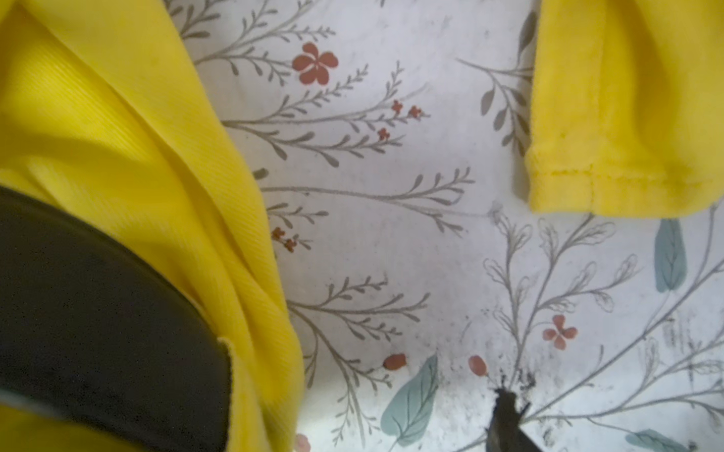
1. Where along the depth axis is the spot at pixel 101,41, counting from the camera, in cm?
10.2 centimeters.
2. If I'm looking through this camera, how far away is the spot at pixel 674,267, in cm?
13.0 centimeters.
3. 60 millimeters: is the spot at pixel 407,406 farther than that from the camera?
Yep.
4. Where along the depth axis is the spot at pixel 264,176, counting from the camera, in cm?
12.0 centimeters.
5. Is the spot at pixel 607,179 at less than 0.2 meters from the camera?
Yep.
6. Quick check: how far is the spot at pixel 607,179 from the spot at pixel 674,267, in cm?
4.6 centimeters.
